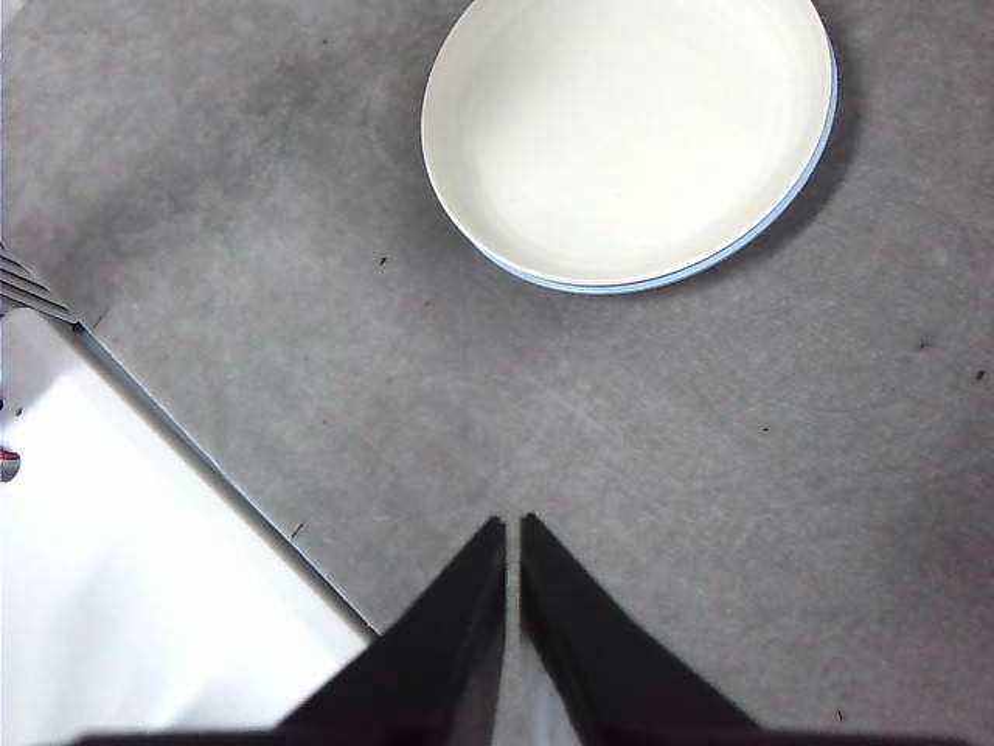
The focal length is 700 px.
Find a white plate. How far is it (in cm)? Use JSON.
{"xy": [612, 143], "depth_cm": 37.2}
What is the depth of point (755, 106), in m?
0.347
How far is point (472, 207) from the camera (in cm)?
37.4
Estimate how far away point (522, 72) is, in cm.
40.3
